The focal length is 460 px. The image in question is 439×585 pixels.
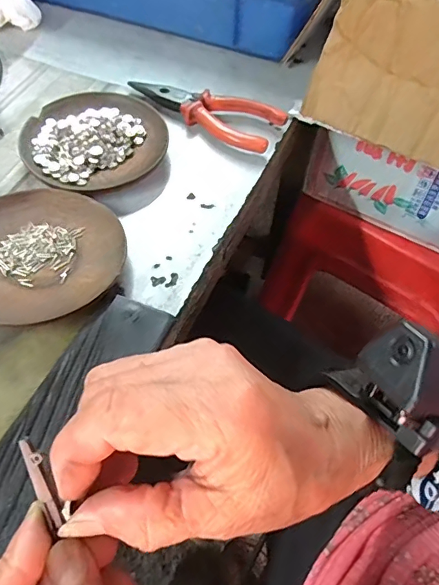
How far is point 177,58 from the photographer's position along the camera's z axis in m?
0.462

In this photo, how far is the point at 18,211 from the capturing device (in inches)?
13.09

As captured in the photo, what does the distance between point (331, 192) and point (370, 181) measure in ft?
0.191

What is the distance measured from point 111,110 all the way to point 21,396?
9.87 inches

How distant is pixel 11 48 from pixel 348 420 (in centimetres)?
47.6

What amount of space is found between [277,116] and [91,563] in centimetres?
35.7

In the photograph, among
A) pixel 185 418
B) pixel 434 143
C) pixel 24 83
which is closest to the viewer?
pixel 185 418

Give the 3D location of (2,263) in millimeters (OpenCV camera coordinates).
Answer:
(-144, -20, 307)

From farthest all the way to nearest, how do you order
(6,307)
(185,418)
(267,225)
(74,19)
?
(267,225)
(74,19)
(6,307)
(185,418)

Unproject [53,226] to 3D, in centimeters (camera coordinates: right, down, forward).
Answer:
(-11.8, -4.7, 32.9)

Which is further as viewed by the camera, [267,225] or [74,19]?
[267,225]

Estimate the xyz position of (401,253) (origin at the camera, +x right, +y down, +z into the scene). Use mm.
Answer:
(207, -45, 527)

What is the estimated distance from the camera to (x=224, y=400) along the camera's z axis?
146 mm

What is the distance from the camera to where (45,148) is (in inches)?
14.40

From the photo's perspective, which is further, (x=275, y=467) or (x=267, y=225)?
(x=267, y=225)

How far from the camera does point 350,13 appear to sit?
0.361 meters

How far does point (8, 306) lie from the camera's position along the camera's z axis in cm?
28.0

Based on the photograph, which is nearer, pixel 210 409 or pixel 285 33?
pixel 210 409

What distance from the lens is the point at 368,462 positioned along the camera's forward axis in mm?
195

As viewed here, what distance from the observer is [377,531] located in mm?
300

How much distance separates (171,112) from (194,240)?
14.6 centimetres

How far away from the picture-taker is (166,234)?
1.118 ft

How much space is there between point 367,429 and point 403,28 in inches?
12.03
